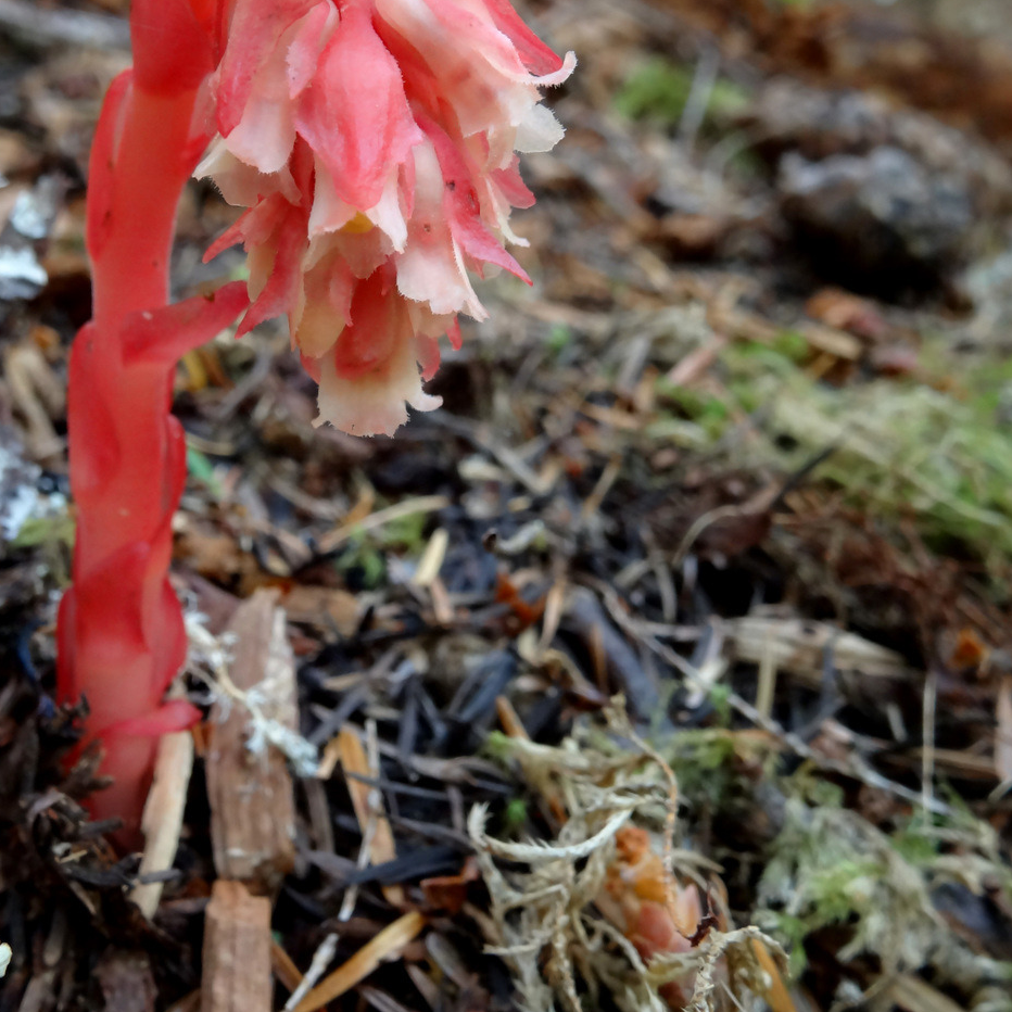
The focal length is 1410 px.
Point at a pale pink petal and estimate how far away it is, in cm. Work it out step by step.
Pixel: (357, 109)
Edge pixels: (351, 0), (364, 210)
Size in pixels = √((364 − 351)² + (210 − 0)²) = 210 px
Actual size ≈ 1.3 cm
Depth = focal length × actual size / size in pixels = 1410 × 1.3 / 210 = 8.7 cm
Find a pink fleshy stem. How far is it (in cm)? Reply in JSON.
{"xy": [131, 389], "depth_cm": 11.3}
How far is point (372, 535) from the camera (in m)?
0.166
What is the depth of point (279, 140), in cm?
8.9
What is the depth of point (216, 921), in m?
0.125
